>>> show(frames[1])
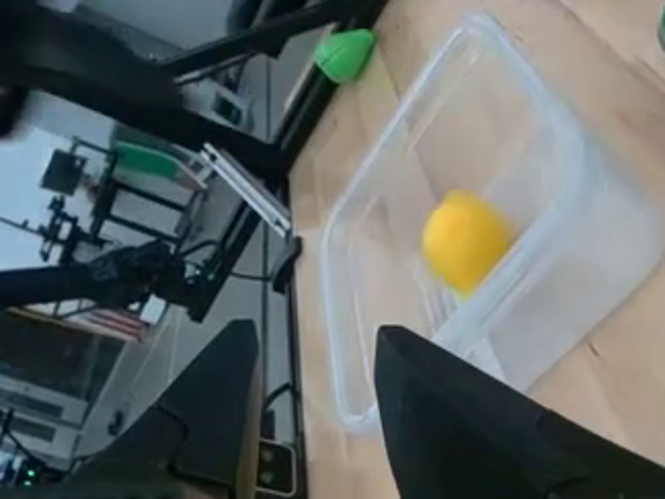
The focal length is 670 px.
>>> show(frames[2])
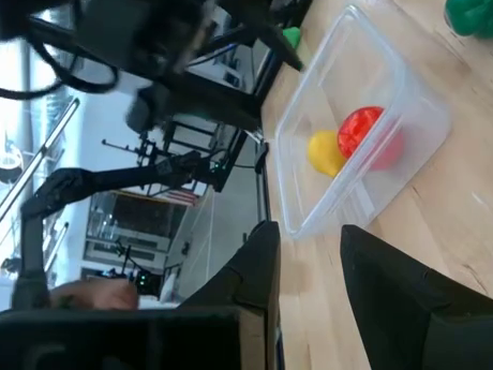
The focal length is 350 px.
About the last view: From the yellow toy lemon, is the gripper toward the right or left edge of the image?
left
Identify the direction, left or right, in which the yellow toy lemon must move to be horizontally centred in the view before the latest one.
left
